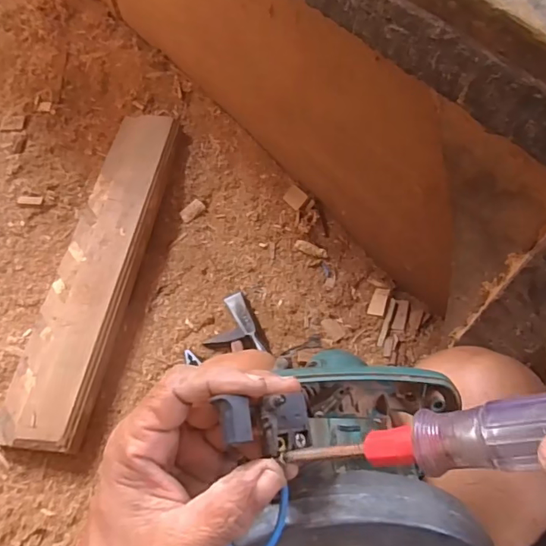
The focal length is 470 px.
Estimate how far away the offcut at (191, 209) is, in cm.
90.5
